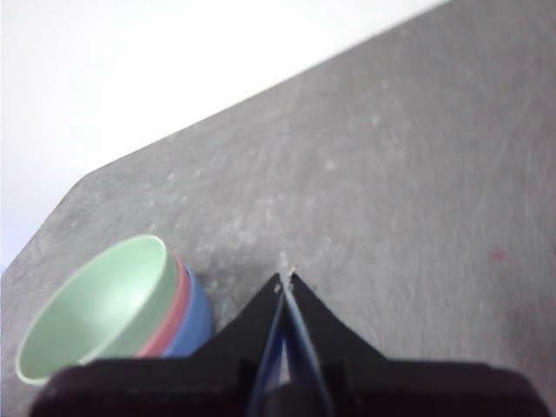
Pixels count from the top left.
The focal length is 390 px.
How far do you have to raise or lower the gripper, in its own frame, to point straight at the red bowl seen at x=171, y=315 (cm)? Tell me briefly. Go 12.4 centimetres down.
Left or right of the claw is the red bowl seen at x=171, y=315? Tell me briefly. I'm going with left.
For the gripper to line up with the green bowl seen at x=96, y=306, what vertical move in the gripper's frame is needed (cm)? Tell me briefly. Just 17.3 centimetres down.
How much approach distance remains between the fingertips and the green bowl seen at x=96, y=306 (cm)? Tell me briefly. Still 23.1 centimetres.
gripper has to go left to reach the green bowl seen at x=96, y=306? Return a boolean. True
